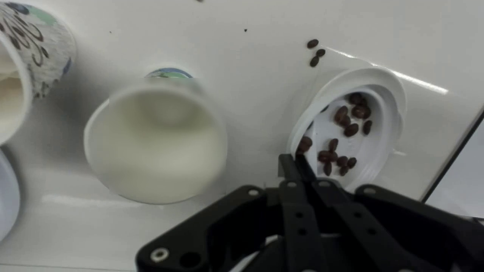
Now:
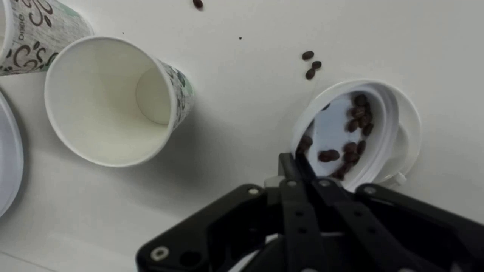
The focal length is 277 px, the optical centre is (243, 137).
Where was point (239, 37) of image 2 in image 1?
[245, 30]
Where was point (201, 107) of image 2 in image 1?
[208, 103]
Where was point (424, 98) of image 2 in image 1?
[408, 75]
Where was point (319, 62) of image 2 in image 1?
[323, 50]
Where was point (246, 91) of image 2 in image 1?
[253, 83]
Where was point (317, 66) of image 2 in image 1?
[321, 54]
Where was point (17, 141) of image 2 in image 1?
[8, 166]
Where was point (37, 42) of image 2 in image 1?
[44, 84]
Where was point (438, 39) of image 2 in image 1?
[426, 21]
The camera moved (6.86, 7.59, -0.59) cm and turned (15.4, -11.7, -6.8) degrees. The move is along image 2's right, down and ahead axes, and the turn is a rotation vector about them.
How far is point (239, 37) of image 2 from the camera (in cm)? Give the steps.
Match in image 1: (245, 30)
Lens distortion: small
Corrected for the turn = (245, 30) rotated by (-15.4, 11.7, 6.8) degrees = (309, 112)
Parallax in y = 112 - 37 = 75 px
Pixels from centre = 112 - 137 = -25 px
Depth = (focal length * move down - pixels from centre * move ahead) / parallax = (277 * 7.59 - (-25) * (-0.59)) / 75 = (2102.43 - 14.75) / 75 = 2087.68 / 75 = 27.8 cm
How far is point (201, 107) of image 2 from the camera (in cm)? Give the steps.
Match in image 1: (208, 103)
Lens distortion: small
Corrected for the turn = (208, 103) rotated by (-15.4, 11.7, 6.8) degrees = (265, 177)
Parallax in y = 177 - 107 = 70 px
Pixels from centre = 177 - 137 = 40 px
Depth = (focal length * move down - pixels from centre * move ahead) / parallax = (277 * 7.59 - 40 * (-0.59)) / 70 = (2102.43 - (-23.6)) / 70 = 2126.03 / 70 = 30.4 cm
